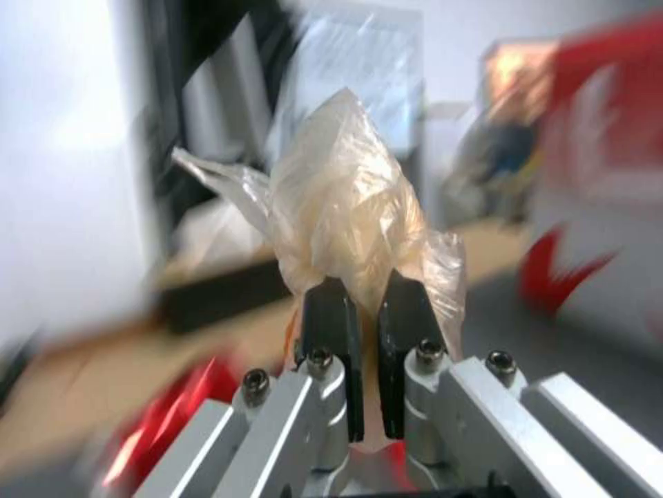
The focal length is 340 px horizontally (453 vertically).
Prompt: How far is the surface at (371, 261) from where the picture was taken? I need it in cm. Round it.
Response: ~12 centimetres

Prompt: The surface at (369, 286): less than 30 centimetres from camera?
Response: yep

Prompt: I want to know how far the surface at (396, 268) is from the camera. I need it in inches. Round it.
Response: ~5 inches

